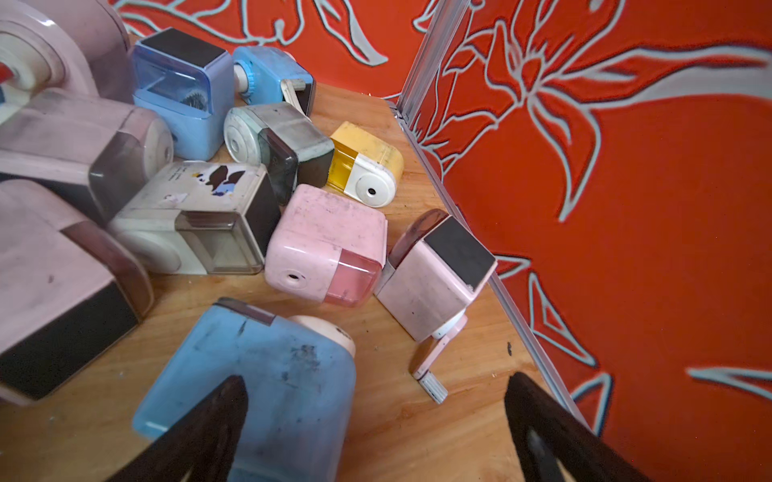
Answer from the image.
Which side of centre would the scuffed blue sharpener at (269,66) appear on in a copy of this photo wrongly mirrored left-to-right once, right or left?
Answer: right
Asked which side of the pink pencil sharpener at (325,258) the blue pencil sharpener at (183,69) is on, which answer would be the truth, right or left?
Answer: left
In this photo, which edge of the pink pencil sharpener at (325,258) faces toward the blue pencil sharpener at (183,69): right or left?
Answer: left
